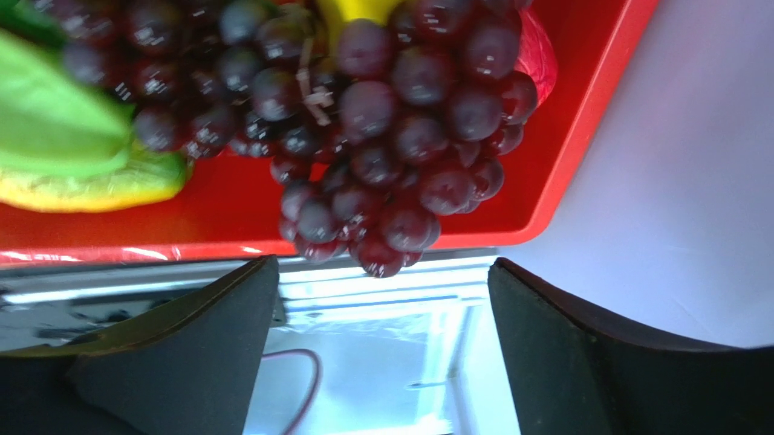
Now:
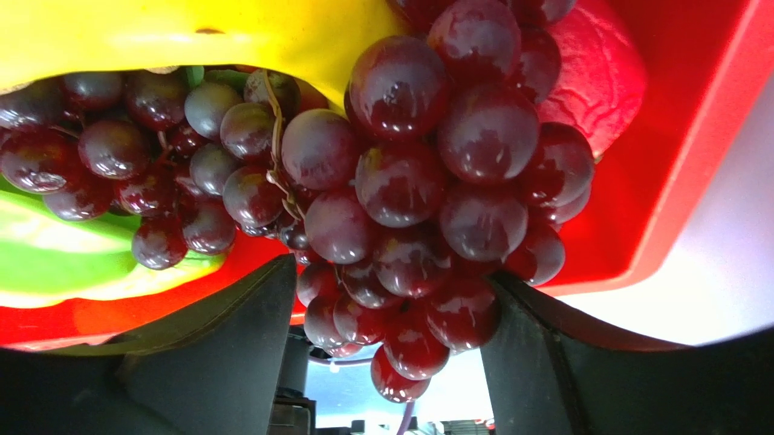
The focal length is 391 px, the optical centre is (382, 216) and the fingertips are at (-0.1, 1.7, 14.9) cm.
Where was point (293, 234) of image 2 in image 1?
[297, 138]
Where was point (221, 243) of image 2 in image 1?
[222, 139]
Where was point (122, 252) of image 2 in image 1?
[109, 136]
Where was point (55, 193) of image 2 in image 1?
[87, 45]
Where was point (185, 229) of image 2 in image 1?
[197, 117]
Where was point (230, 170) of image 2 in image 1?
[256, 70]
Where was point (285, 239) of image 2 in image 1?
[287, 143]
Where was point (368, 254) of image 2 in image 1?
[389, 129]
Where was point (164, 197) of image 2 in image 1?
[180, 85]
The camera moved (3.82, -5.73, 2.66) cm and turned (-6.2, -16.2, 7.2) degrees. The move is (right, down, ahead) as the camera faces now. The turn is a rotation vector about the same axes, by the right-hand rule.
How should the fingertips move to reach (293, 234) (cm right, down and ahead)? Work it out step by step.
In image 1: (297, 138)
Lens distortion: small
Corrected for the turn = (297, 138) rotated by (6.2, 16.2, -7.2) degrees = (396, 100)
Shift in y = 100 - 234 = -134 px
Pixels from centre = 100 - 216 = -116 px
Depth = (focal length · move down - pixels from centre · move ahead) / shift = (391 · (-5.73) - (-116) · 2.66) / (-134) = (-2240.43 - (-308.56)) / (-134) = -1931.87 / (-134) = 14.4 cm
Right of the camera = (x - centre x) · depth / focal length = (293 - 382) · 14.4 / 391 = -3.3 cm
Down from the camera = (y - centre y) · depth / focal length = (234 - 216) · 14.4 / 391 = 0.7 cm
Offset = (right, down, depth) - fingertips = (-3.3, 0.7, 14.4) - (-0.1, 1.7, 14.9) = (-3.2, -1.0, -0.5) cm
Would closing now pinch that exact spot? maybe
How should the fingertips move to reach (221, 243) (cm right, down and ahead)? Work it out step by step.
In image 1: (222, 139)
Lens distortion: small
Corrected for the turn = (222, 139) rotated by (6.2, 16.2, -7.2) degrees = (328, 114)
Shift in y = 114 - 243 = -129 px
Pixels from centre = 114 - 216 = -102 px
Depth = (focal length · move down - pixels from centre · move ahead) / shift = (391 · (-5.73) - (-102) · 2.66) / (-129) = (-2240.43 - (-271.32)) / (-129) = -1969.11 / (-129) = 15.3 cm
Right of the camera = (x - centre x) · depth / focal length = (221 - 382) · 15.3 / 391 = -6.3 cm
Down from the camera = (y - centre y) · depth / focal length = (243 - 216) · 15.3 / 391 = 1.1 cm
Offset = (right, down, depth) - fingertips = (-6.3, 1.1, 15.3) - (-0.1, 1.7, 14.9) = (-6.2, -0.6, 0.4) cm
Would closing now pinch that exact spot? no
